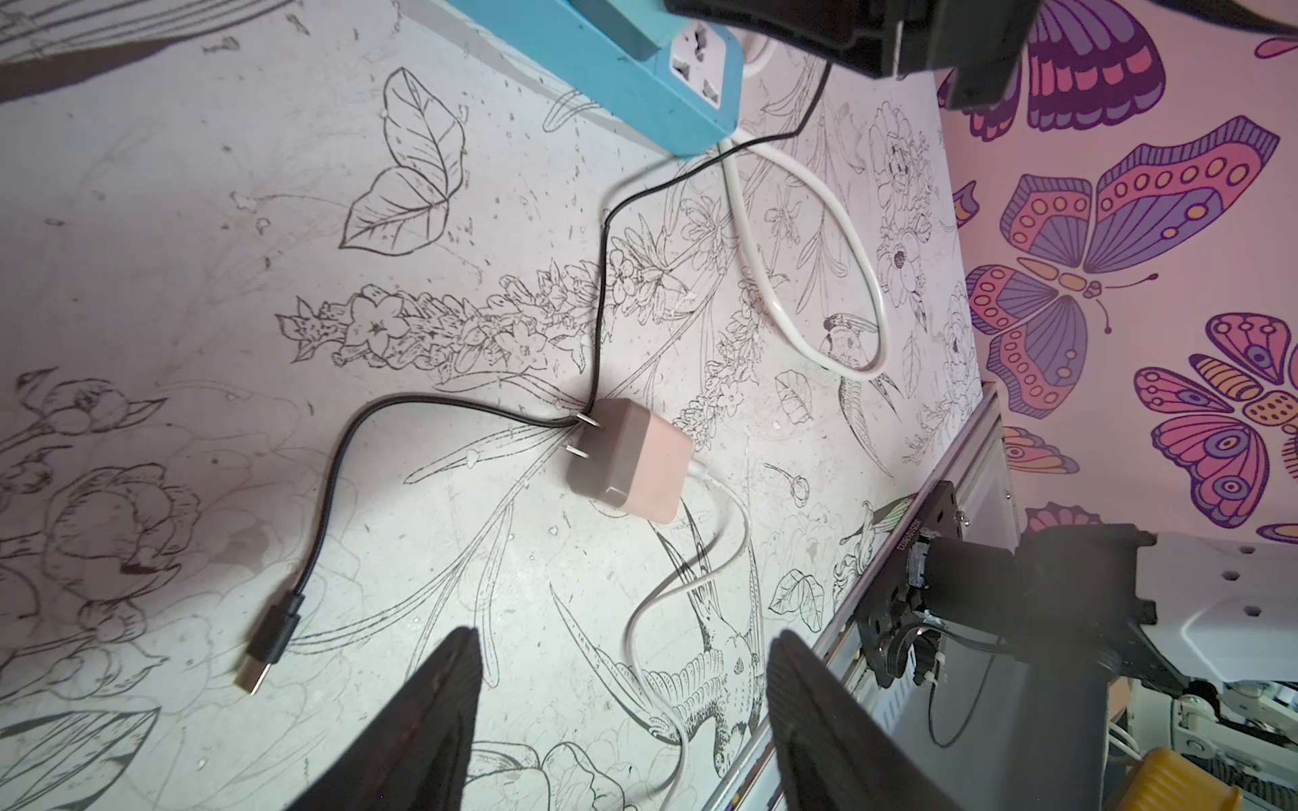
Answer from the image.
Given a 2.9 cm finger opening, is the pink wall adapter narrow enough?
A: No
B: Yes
A
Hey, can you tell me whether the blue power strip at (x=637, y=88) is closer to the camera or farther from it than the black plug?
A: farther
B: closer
A
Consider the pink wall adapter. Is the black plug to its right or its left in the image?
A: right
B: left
B
